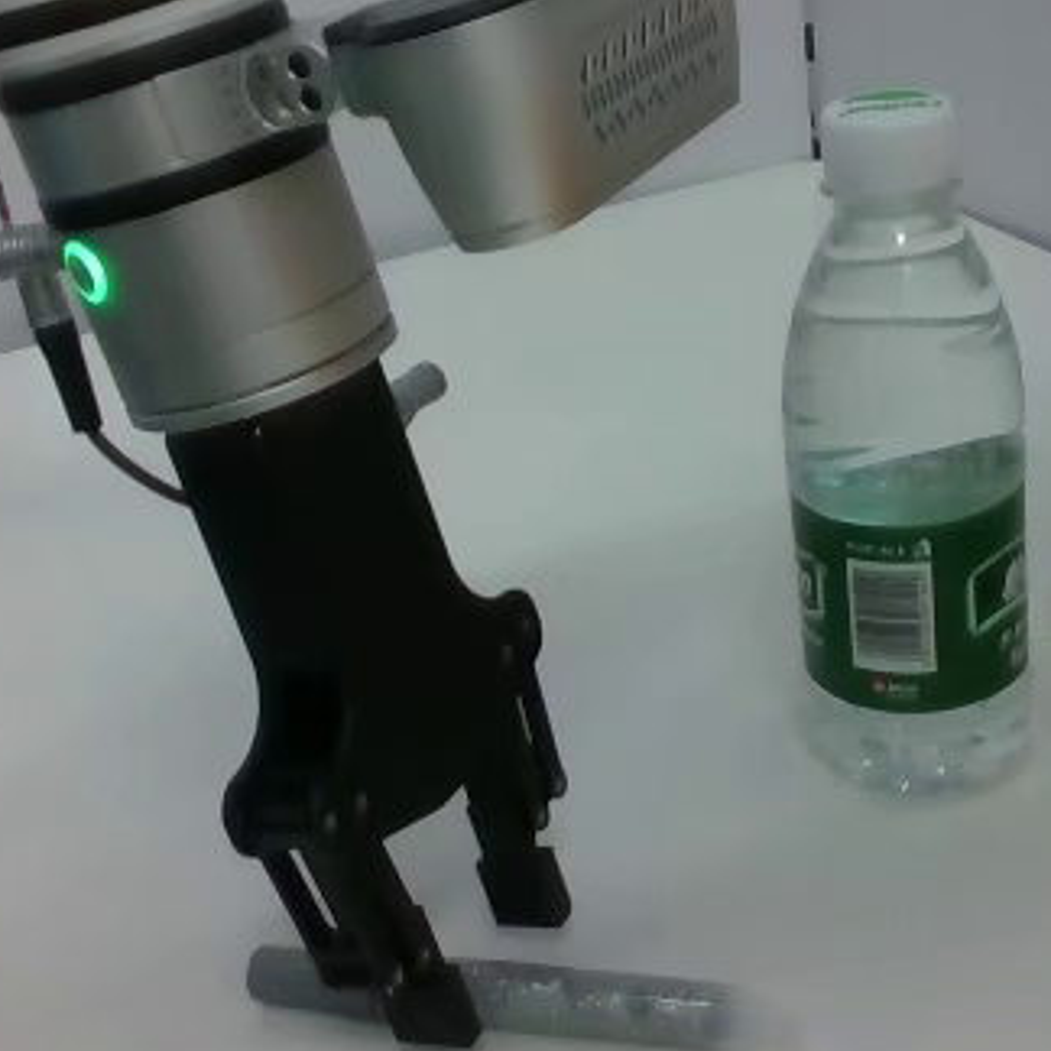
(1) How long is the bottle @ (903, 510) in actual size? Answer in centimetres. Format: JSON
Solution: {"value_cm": 18.0}
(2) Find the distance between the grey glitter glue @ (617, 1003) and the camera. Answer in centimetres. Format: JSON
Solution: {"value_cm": 43.7}
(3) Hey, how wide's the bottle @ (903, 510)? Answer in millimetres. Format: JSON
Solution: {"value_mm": 58}
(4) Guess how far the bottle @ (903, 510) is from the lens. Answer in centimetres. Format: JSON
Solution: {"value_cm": 47.3}
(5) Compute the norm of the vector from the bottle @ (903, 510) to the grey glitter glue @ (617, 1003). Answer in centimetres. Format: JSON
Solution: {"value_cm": 13.3}
